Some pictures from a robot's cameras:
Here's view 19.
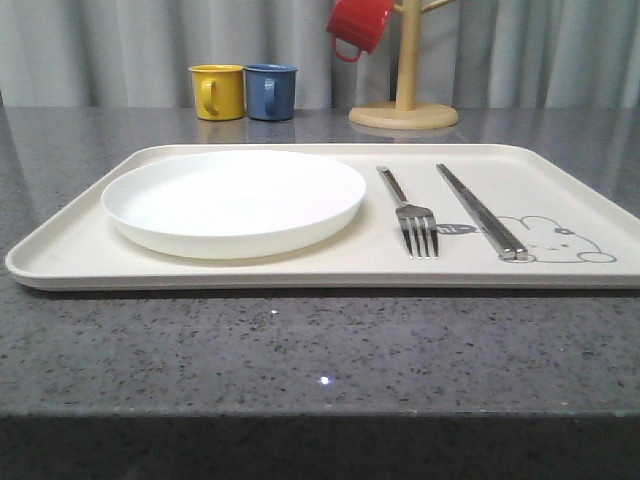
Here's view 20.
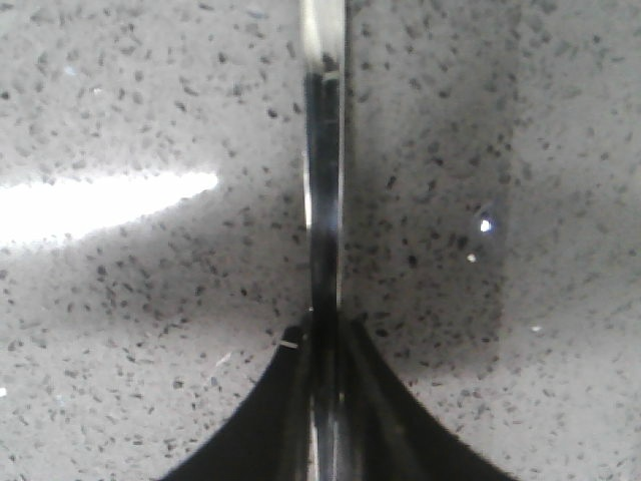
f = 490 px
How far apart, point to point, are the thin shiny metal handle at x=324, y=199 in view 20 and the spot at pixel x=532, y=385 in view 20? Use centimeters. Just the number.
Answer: 7.9
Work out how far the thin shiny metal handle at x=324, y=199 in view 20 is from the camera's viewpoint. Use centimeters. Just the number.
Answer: 11.2
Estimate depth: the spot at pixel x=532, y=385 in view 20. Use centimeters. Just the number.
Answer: 13.5
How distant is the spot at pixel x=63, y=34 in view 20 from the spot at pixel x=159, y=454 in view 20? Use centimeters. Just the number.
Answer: 10.5
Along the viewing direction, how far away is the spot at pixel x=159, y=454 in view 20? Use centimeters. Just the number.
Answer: 13.3
